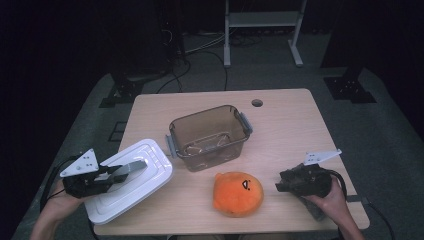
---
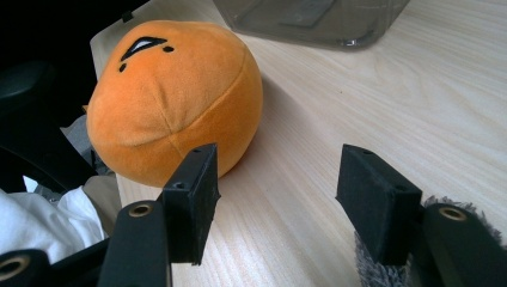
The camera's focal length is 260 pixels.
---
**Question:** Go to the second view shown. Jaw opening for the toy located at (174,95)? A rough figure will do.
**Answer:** 10 cm.

